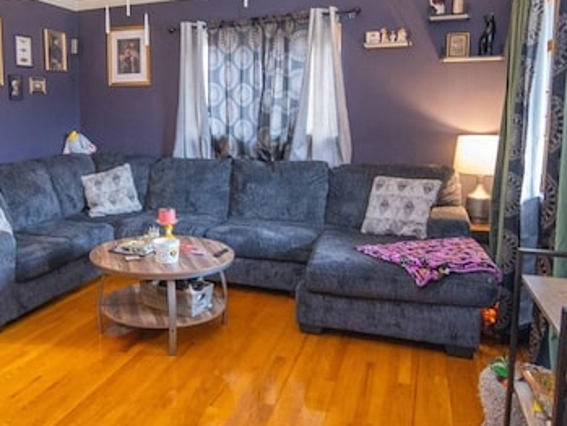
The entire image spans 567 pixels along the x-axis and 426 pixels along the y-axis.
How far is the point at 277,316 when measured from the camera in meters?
3.45

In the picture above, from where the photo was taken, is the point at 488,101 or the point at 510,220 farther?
the point at 488,101

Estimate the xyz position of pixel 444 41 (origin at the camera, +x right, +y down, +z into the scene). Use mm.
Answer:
(1187, -1301, 4222)

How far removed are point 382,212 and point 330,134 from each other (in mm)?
911

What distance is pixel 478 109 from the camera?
4.27m

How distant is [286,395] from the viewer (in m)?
2.50

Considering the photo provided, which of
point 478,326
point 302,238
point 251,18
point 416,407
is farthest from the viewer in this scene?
point 251,18

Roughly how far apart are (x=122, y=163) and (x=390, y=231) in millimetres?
2324

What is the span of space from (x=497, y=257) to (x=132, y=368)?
220 cm

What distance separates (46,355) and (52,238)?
964 mm

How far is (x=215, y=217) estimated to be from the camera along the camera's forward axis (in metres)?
4.26

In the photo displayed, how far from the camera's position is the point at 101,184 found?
13.8ft

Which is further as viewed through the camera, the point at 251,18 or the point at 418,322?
the point at 251,18

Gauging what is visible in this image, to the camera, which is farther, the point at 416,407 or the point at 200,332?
the point at 200,332

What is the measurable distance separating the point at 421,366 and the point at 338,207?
4.96ft

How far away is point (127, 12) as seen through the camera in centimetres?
470

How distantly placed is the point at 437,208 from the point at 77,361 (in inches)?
102

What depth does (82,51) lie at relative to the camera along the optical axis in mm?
4917

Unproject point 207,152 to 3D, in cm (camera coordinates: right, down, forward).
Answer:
(-69, -54, 469)

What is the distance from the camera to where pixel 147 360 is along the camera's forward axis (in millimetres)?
2744

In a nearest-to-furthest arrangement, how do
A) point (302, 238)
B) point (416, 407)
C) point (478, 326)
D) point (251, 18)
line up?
point (416, 407) < point (478, 326) < point (302, 238) < point (251, 18)

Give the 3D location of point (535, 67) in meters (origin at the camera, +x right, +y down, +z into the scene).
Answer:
(1.40, -0.83, 3.27)

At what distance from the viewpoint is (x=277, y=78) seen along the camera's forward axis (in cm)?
444
